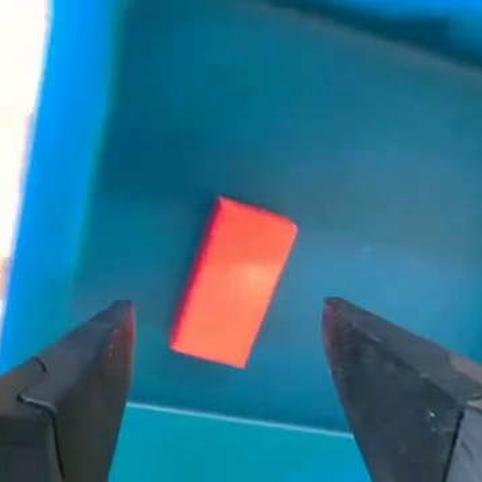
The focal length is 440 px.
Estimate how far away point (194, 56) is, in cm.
16.1
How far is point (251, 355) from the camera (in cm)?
19.6
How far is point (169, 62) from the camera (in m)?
0.160
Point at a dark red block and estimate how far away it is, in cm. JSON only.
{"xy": [233, 283], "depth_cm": 16.8}
